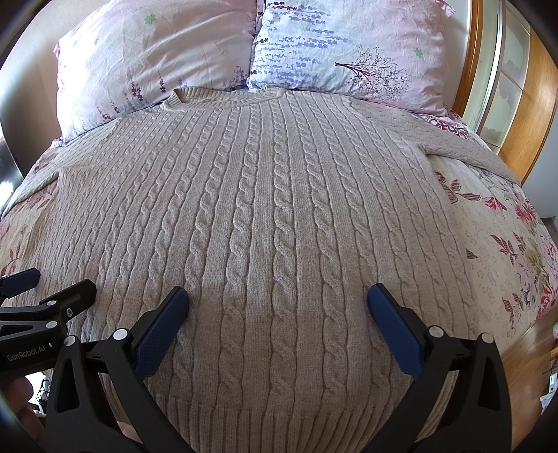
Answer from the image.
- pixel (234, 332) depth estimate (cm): 9.9
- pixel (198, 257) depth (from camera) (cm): 12.5
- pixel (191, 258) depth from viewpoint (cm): 12.5
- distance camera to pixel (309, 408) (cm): 7.4
